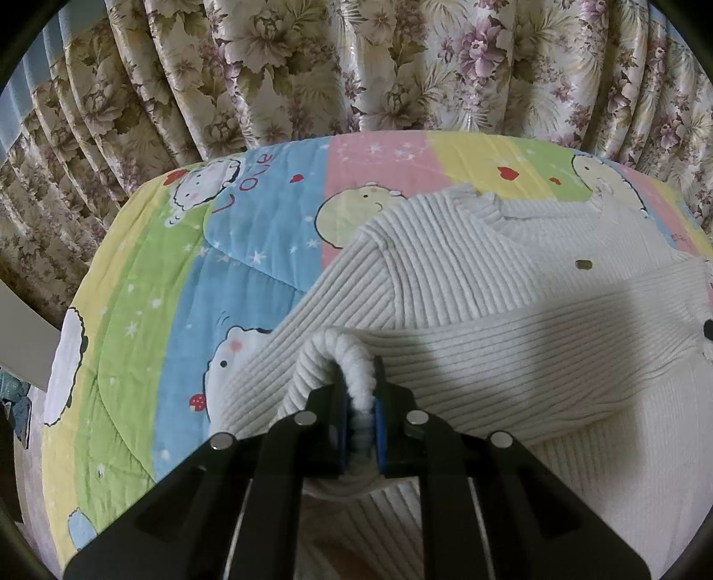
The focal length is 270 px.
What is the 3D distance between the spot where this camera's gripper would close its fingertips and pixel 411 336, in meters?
0.03

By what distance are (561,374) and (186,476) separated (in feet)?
0.56

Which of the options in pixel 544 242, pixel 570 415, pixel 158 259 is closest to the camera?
pixel 570 415

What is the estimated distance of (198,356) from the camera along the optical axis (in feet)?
0.51

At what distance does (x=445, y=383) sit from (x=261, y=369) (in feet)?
0.31

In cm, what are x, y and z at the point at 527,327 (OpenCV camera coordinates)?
(9.7, 1.9, 13.4)

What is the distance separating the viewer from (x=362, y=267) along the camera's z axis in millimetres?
164

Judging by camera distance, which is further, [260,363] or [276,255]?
[276,255]

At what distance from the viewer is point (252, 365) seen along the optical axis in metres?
0.14

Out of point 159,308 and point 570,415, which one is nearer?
point 570,415

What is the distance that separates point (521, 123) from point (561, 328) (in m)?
0.56

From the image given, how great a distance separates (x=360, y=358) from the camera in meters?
0.11

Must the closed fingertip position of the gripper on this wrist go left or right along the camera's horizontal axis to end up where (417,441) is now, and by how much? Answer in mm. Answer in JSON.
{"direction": "right", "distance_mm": 18}

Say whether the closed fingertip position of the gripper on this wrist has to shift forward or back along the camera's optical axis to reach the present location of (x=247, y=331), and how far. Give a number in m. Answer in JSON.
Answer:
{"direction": "forward", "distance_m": 0.031}

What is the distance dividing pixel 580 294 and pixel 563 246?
0.05m

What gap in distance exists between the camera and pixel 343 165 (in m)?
0.25

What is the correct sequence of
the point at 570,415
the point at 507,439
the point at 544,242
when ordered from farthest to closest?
the point at 544,242
the point at 570,415
the point at 507,439

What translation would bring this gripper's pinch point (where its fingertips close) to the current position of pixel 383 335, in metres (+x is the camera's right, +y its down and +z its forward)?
(0.014, -0.013, 0.009)

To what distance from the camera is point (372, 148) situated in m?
0.27

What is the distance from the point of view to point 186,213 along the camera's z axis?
24.3cm

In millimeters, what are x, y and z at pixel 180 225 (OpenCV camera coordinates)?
(-180, -69, 233)

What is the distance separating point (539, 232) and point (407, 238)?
112mm

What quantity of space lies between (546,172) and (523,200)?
0.09m

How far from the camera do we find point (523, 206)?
0.20 m

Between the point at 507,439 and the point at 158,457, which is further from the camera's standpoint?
the point at 158,457

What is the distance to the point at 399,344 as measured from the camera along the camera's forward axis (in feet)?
0.45

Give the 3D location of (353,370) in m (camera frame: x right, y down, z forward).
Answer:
(-0.001, 0.030, 0.104)
